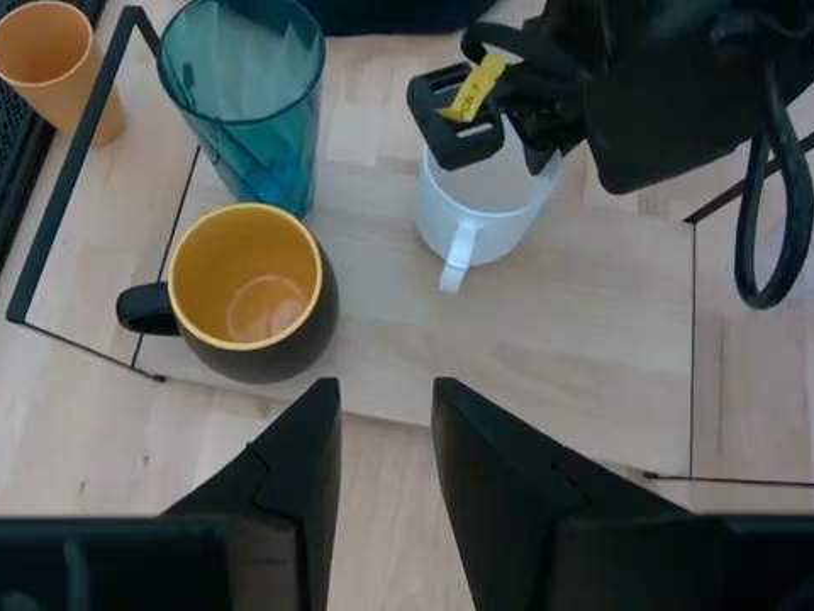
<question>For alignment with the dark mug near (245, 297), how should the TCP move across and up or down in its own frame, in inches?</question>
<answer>Left 3.1 inches / down 2.9 inches</answer>
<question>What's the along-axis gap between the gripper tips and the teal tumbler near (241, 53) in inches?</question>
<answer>About 10.9 inches</answer>
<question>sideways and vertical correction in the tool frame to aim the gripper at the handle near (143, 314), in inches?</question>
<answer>Left 5.0 inches / down 2.3 inches</answer>
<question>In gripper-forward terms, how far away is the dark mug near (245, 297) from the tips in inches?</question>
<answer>About 11.2 inches</answer>
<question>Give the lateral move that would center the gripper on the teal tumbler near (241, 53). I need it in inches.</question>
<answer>Left 2.8 inches</answer>
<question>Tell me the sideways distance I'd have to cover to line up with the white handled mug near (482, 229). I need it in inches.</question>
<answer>Right 3.1 inches</answer>
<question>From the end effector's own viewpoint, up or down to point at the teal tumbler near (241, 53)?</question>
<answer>Up</answer>
